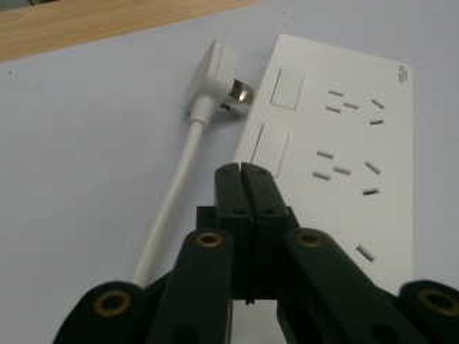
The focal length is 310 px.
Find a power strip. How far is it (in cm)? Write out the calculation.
Position in the image: (327, 136)
Edge pixels: (241, 139), (412, 181)
Apparent span = √((412 - 241)² + (181 - 139)²) = 176 px
Real span ≈ 8.5 cm
Distance = focal length × real span / apparent span = 310 × 8.5 / 176 = 15.0 cm
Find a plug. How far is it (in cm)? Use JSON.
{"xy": [215, 85], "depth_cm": 16.6}
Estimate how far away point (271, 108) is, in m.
0.167
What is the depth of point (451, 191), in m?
0.173
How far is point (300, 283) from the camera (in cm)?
6.5
